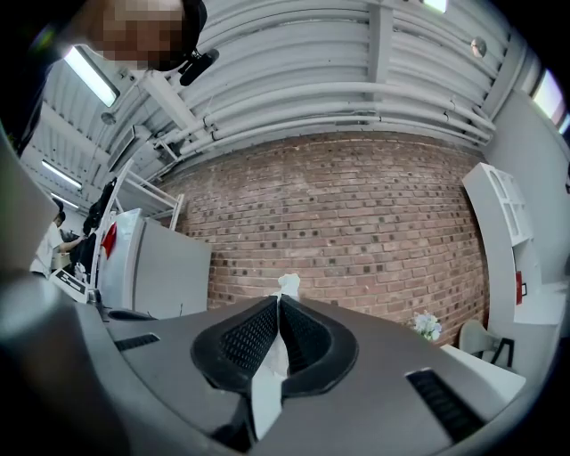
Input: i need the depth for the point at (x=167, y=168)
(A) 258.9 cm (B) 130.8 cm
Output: B
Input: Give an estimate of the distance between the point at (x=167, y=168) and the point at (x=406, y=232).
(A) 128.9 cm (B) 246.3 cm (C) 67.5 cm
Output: B
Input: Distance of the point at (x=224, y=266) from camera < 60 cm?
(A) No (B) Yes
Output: A
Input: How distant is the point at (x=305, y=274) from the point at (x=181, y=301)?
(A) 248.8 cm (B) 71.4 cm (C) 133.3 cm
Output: B
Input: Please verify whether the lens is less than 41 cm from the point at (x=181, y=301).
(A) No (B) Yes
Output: A
